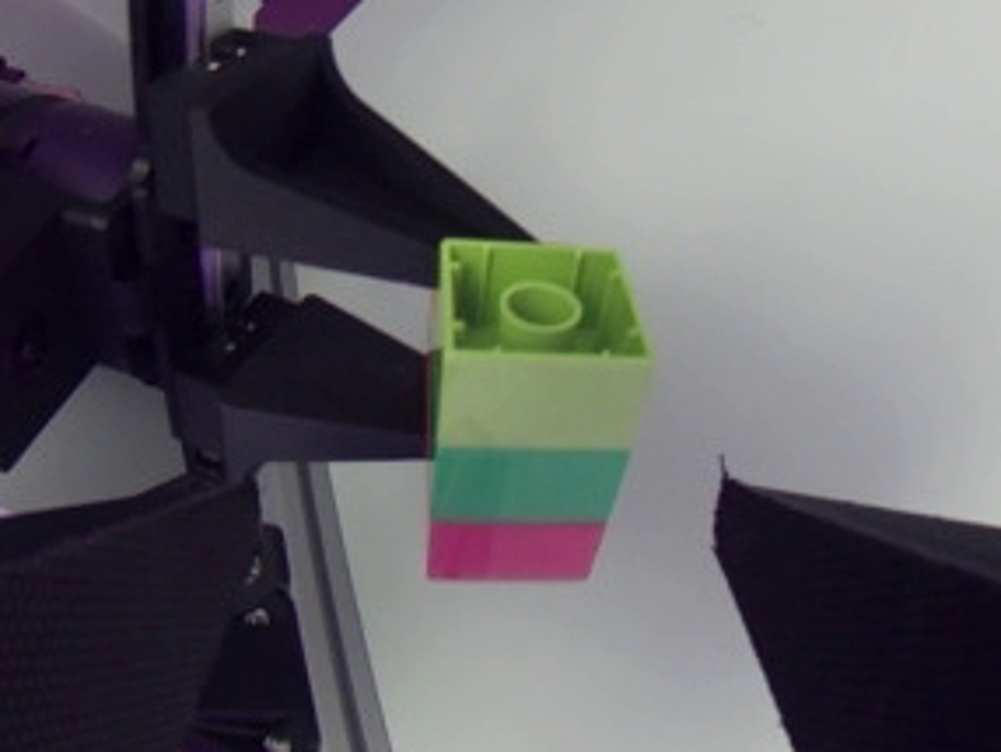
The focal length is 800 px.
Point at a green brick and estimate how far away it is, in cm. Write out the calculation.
Location: (523, 487)
Edges: (435, 484), (621, 484)
Apparent span = 621 - 435 = 186 px
Physical span ~ 3.1 cm
Depth = focal length * physical span / apparent span = 800 * 3.1 / 186 = 13.3 cm
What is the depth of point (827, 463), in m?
0.25
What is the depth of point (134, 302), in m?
0.17
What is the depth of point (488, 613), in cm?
31.0
